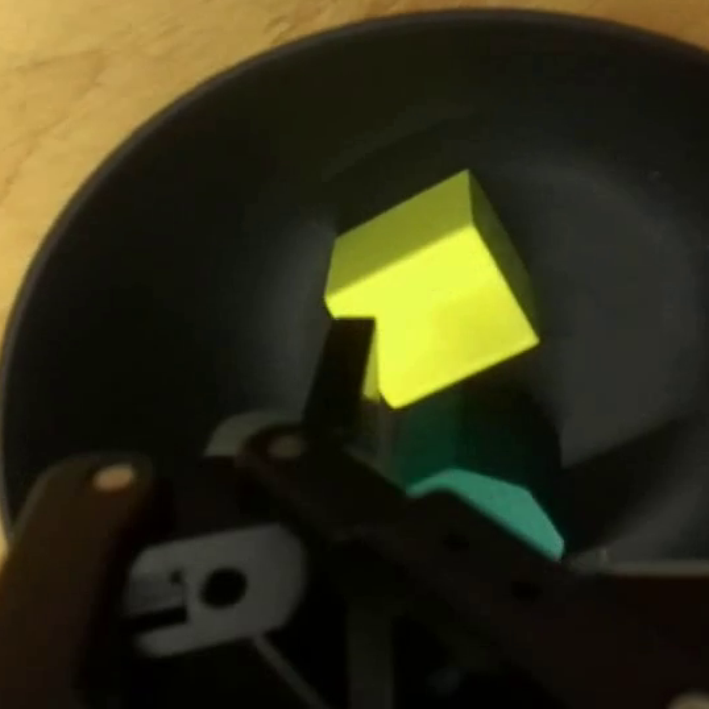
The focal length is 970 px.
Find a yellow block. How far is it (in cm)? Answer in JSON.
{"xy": [427, 272], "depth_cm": 18.5}
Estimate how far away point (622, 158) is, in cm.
19.9
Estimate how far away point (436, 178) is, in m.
0.21
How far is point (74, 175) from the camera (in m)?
0.22
